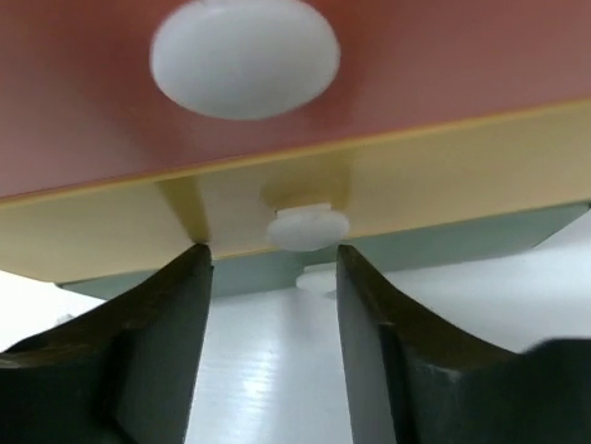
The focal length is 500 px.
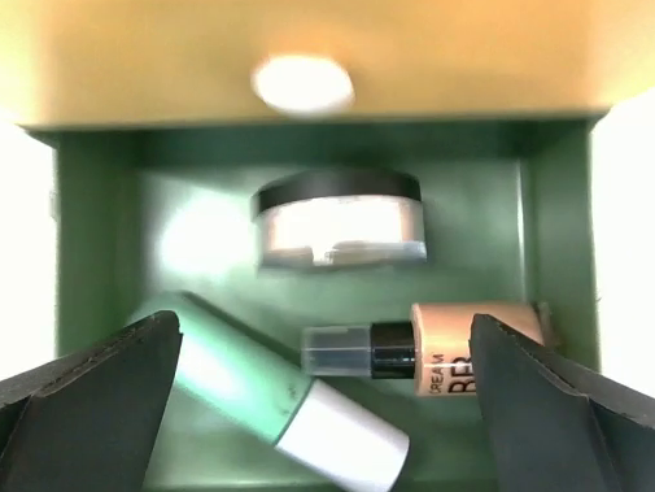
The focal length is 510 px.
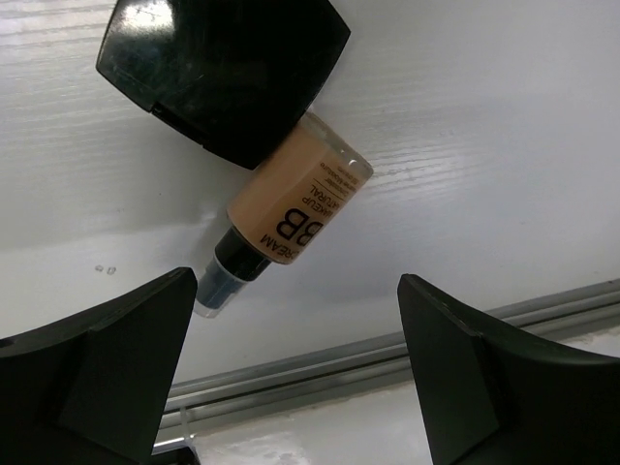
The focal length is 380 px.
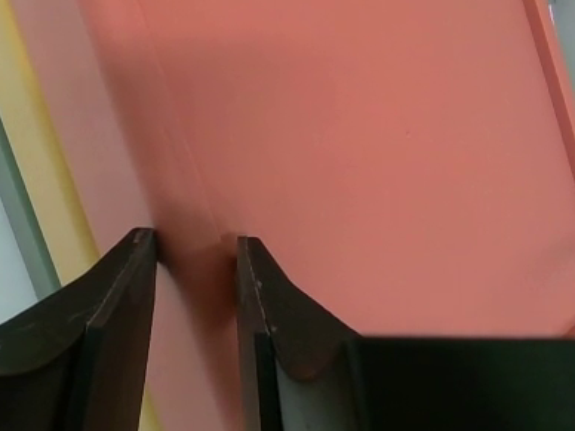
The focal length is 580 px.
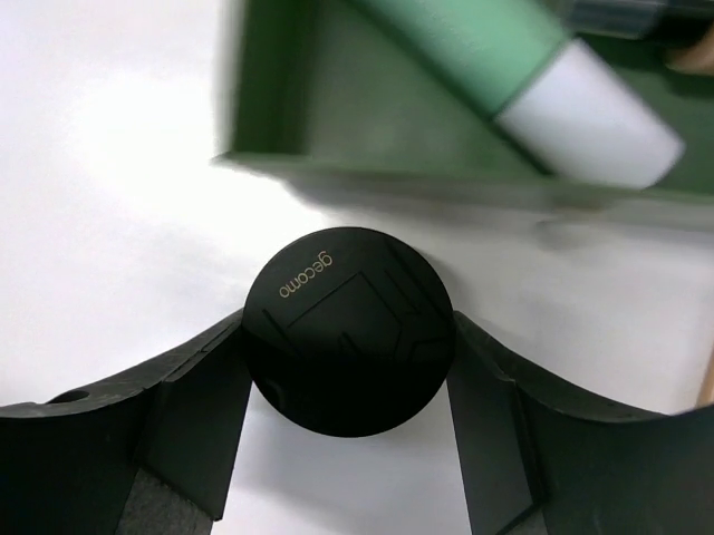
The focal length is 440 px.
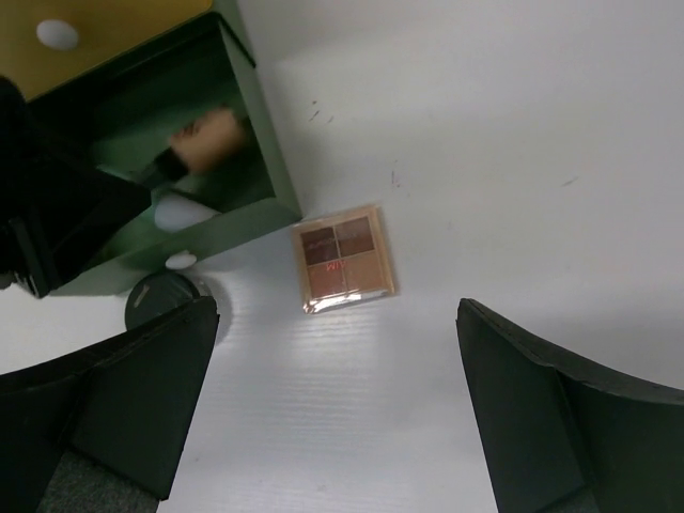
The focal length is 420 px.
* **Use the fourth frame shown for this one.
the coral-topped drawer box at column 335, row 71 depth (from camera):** 17.1cm
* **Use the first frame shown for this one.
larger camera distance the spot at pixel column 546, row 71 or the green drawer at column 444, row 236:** The green drawer at column 444, row 236
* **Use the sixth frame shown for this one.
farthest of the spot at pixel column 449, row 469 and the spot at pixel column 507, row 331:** The spot at pixel column 449, row 469
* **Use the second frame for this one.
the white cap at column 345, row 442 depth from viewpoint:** 18.9cm
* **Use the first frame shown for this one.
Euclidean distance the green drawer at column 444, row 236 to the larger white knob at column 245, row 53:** 13.6cm
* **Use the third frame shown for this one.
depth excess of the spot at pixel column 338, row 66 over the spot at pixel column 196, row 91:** 2.3cm
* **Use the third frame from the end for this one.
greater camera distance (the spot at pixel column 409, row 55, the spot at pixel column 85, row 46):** The spot at pixel column 409, row 55
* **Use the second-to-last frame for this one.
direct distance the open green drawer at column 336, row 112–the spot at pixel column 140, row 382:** 10.7cm
